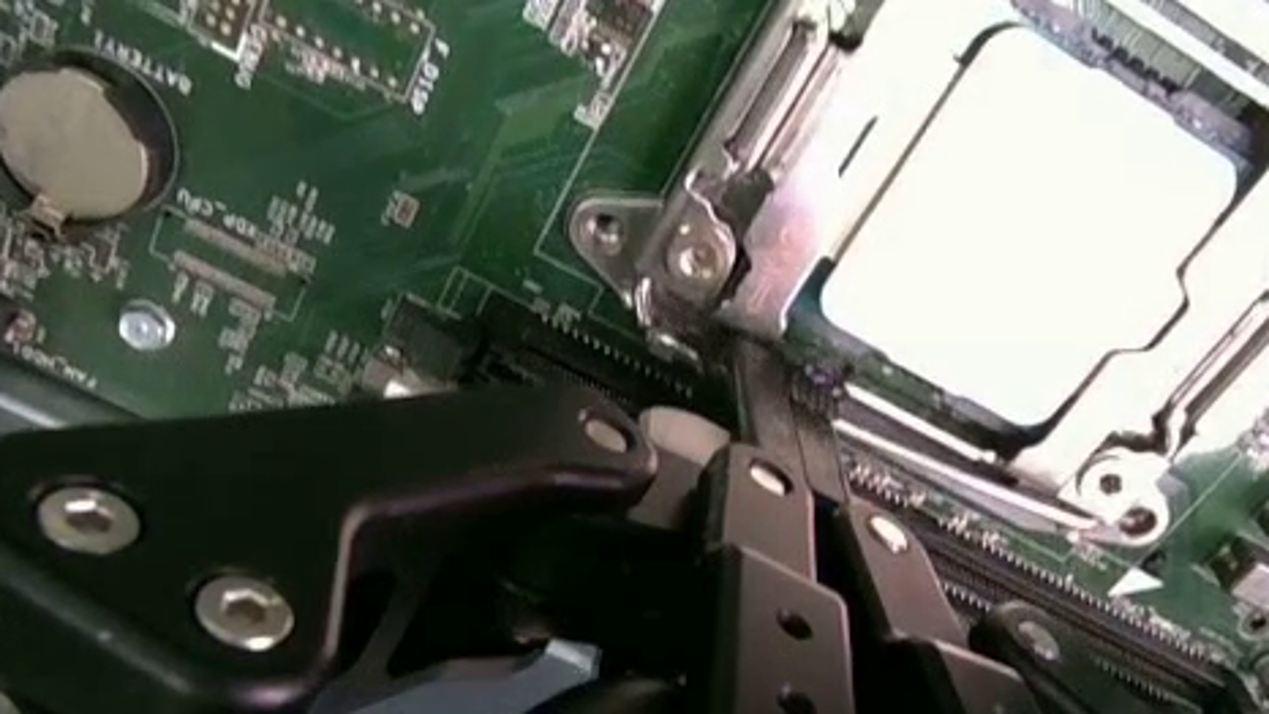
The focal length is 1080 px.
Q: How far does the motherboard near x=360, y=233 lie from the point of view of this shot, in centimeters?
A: 15.0 cm.
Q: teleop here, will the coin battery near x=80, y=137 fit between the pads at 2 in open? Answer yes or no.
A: Yes.
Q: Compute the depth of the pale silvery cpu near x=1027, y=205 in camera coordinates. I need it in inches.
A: Depth: 5.3 in.
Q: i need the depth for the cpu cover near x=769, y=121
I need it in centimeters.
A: 13.4 cm from the camera.
